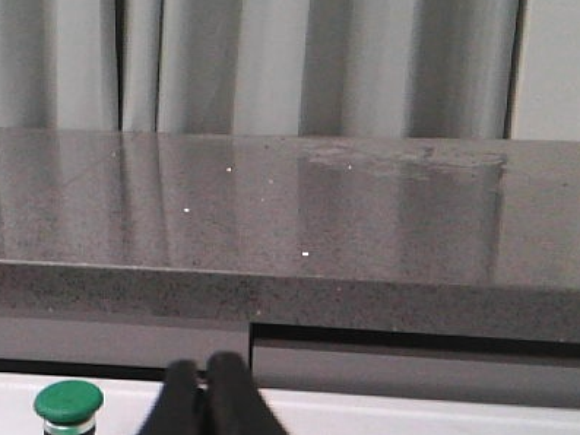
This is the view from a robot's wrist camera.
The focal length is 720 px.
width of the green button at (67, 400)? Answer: Just about 3.7 cm.
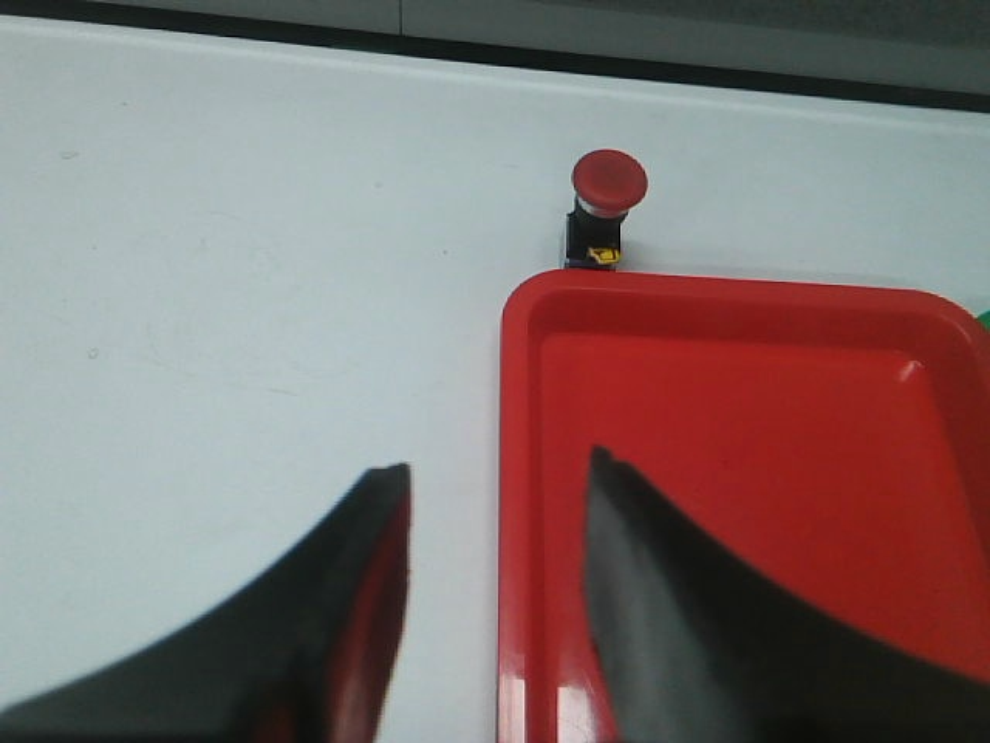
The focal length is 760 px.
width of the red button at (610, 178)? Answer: Just about 3.6 cm.
